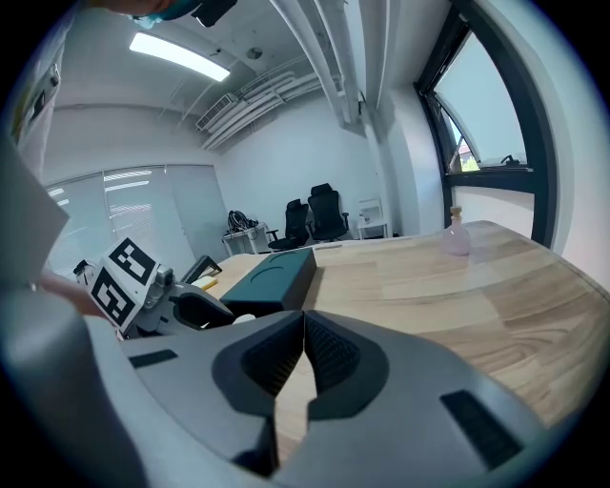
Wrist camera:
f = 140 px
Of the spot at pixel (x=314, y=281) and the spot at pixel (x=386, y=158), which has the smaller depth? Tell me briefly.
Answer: The spot at pixel (x=314, y=281), it seems.
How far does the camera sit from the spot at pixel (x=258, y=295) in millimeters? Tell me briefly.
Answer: 241mm or so.
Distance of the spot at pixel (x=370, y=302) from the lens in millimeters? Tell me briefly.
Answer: Maybe 244mm.
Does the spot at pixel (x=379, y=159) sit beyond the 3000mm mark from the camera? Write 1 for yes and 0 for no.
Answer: 0
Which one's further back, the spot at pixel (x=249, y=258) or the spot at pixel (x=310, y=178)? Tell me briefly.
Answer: Looks like the spot at pixel (x=310, y=178).
